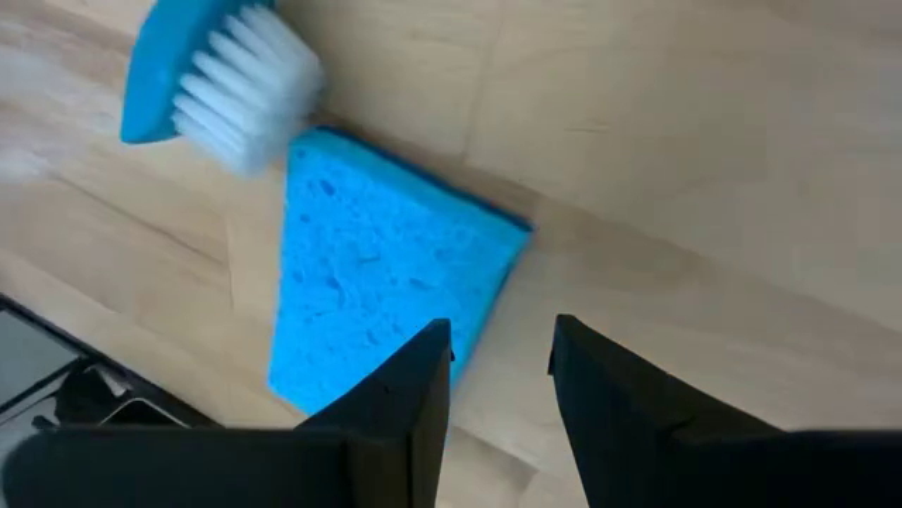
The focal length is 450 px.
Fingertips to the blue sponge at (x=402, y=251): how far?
Approximately 1.2 in.
